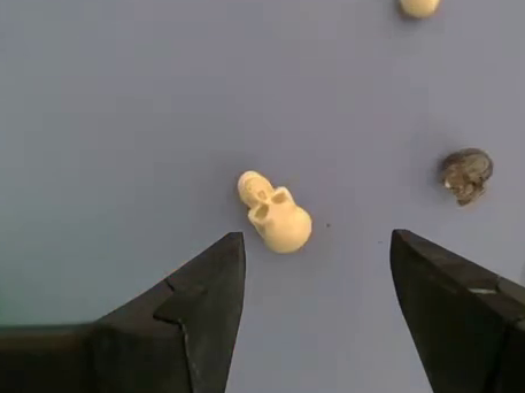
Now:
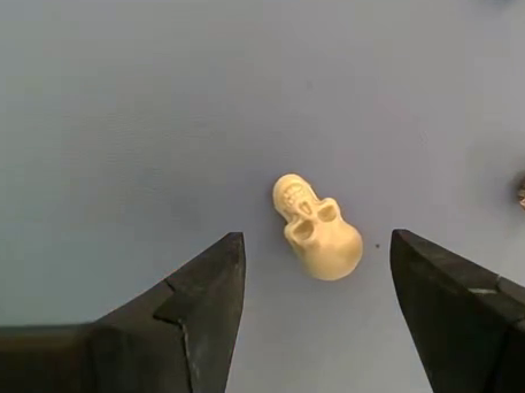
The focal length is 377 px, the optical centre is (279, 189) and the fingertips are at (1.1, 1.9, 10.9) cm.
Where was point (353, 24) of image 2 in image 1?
[288, 51]
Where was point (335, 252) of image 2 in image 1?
[288, 229]
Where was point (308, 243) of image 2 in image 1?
[265, 222]
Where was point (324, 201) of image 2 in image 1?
[277, 189]
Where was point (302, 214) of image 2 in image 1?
[260, 200]
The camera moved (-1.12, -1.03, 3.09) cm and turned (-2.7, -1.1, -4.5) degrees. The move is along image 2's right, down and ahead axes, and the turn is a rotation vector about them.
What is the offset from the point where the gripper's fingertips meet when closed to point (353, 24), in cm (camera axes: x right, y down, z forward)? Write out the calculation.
Same point in image 1: (288, 51)
Lens distortion: small
Corrected for the turn = (288, 51) rotated by (2.7, 1.1, 4.5) degrees = (307, 32)
Disparity in x = 307 − 353 = -46 px
Pixels from centre = 307 − 279 = 28 px
Depth = (focal length × move right − pixels from centre × move ahead) / disparity = (377 × (-1.12) − 28 × 3.09) / (-46) = (-422.24 − 86.52) / (-46) = -508.76 / (-46) = 11.1 cm
Right of the camera = (x − centre x) × depth / focal length = (353 − 279) × 11.1 / 377 = 2.2 cm
Down from the camera = (y − centre y) × depth / focal length = (24 − 189) × 11.1 / 377 = -4.9 cm
From the fingertips = (right, down, depth) − fingertips = (2.2, -4.9, 11.1) − (1.1, 1.9, 10.9) = (1.1, -6.8, 0.2) cm
Is that point where the fingertips would close? no
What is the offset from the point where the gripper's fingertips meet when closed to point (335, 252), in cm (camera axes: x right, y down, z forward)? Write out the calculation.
Same point in image 1: (288, 229)
Lens distortion: small
Corrected for the turn = (288, 229) rotated by (2.7, 1.1, 4.5) degrees = (293, 212)
Disparity in x = 293 − 335 = -42 px
Pixels from centre = 293 − 279 = 14 px
Depth = (focal length × move right − pixels from centre × move ahead) / disparity = (377 × (-1.12) − 14 × 3.09) / (-42) = (-422.24 − 43.26) / (-42) = -465.5 / (-42) = 11.1 cm
Right of the camera = (x − centre x) × depth / focal length = (335 − 279) × 11.1 / 377 = 1.6 cm
Down from the camera = (y − centre y) × depth / focal length = (252 − 189) × 11.1 / 377 = 1.9 cm
From the fingertips = (right, down, depth) − fingertips = (1.6, 1.9, 11.1) − (1.1, 1.9, 10.9) = (0.5, 0.0, 0.2) cm
Is that point where the fingertips would close? yes
